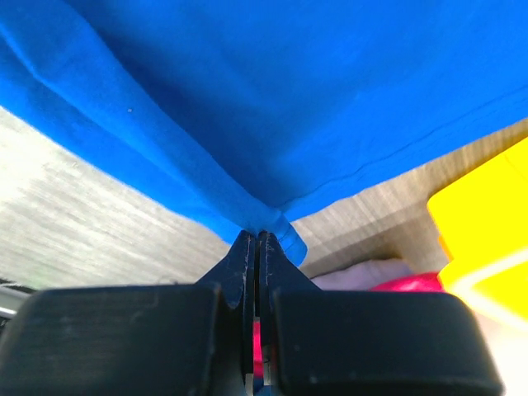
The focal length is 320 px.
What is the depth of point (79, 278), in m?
0.23
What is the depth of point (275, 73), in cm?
13.6
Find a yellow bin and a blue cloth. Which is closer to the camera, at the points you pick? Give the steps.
Yellow bin: at (479, 214), depth ≈ 17.5 cm
Blue cloth: at (250, 115), depth ≈ 14.9 cm
Comparison: 14.9 < 17.5
Closer: blue cloth
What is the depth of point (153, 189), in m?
0.16
